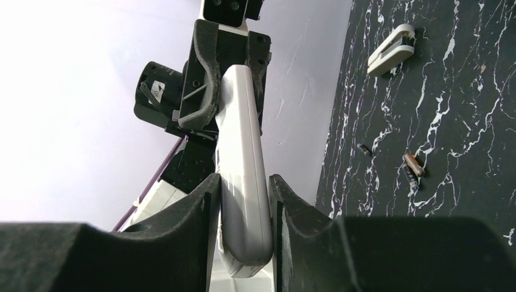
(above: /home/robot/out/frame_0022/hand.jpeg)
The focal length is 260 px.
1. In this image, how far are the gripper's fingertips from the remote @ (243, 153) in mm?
Looks like 19 millimeters.
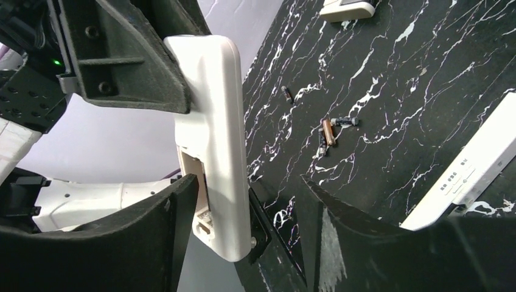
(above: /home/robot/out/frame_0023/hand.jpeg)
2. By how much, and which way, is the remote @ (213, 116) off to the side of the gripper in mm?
13 millimeters left or so.
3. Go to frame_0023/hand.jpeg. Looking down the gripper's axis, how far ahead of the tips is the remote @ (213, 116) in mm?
That'd be 7 millimeters.
